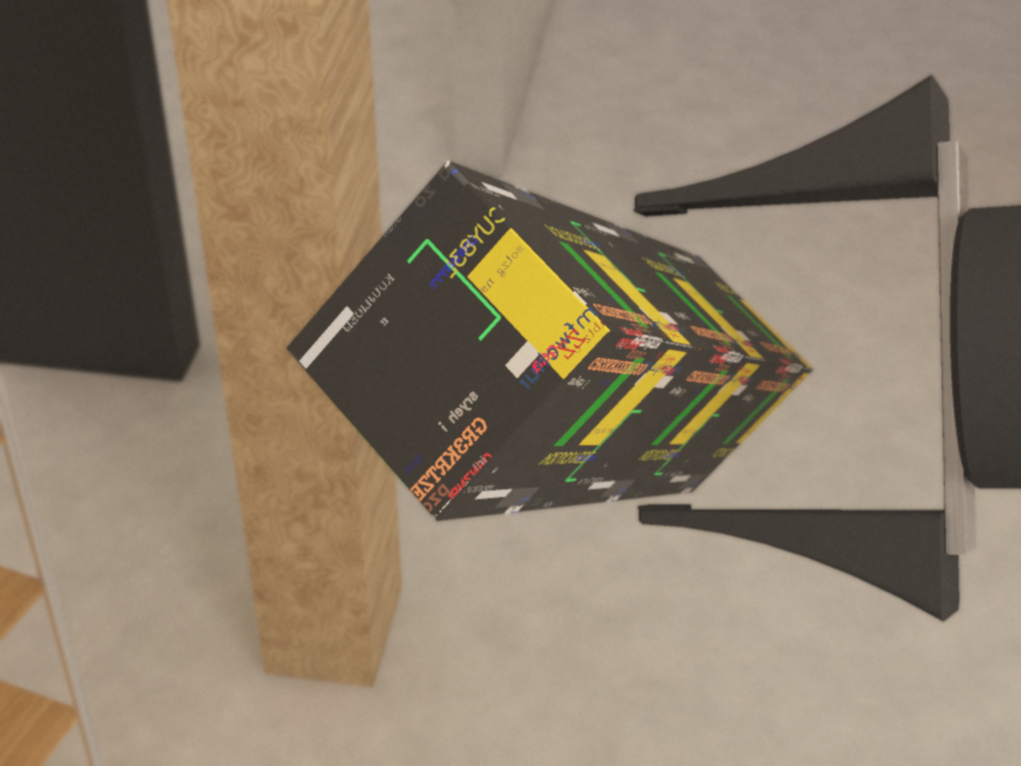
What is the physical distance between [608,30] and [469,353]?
2690 mm

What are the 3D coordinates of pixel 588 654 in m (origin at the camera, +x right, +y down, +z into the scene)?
(0.090, 0.311, 1.799)

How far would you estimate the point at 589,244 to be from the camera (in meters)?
0.44

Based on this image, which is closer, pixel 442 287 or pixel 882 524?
pixel 442 287

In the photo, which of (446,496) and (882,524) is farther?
(882,524)

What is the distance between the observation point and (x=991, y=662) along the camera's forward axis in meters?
1.79

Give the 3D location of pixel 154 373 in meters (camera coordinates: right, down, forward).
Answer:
(-0.490, -0.013, 2.163)

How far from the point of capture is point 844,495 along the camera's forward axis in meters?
2.00

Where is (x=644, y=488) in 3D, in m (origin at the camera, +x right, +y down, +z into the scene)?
(0.045, 0.035, 0.528)

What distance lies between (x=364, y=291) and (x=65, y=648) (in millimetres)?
966

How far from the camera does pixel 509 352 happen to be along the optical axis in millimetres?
381

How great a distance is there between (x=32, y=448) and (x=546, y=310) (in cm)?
180.7

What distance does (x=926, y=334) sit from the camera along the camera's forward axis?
7.422 feet

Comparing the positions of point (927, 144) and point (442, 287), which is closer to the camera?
point (442, 287)

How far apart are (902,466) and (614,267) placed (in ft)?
5.52

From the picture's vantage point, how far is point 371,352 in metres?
0.40

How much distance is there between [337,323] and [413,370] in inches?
0.98

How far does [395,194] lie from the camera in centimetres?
254.0

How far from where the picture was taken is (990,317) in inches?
16.07

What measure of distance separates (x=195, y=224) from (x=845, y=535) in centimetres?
213.0

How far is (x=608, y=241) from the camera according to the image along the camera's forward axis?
1.539 feet

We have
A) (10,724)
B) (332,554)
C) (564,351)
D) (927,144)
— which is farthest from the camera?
(332,554)

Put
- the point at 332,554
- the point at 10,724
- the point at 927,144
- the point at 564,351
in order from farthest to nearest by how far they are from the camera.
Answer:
1. the point at 332,554
2. the point at 10,724
3. the point at 927,144
4. the point at 564,351
